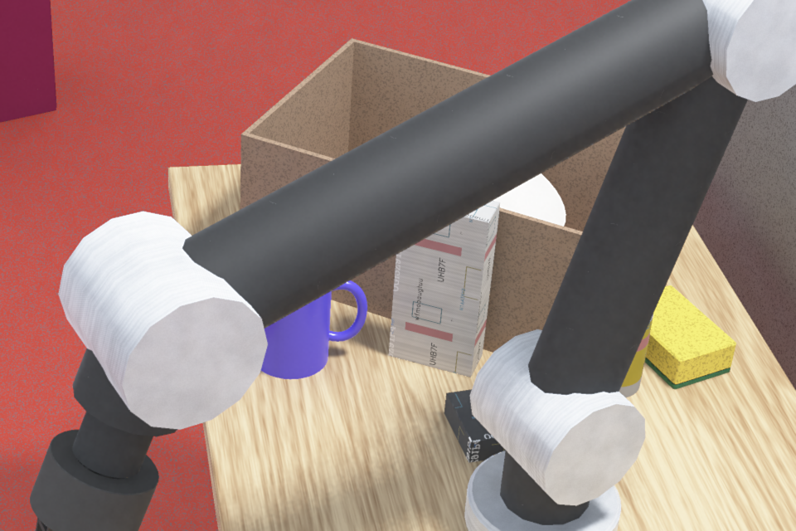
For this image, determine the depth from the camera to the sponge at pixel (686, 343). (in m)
1.64
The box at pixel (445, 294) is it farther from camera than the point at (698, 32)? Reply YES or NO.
YES.
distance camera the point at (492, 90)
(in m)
1.16
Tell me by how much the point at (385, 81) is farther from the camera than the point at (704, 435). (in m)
0.29
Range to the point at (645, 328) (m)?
1.33
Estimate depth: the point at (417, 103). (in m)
1.87
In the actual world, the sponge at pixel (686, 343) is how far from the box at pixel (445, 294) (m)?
0.26
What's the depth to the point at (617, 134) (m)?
1.77
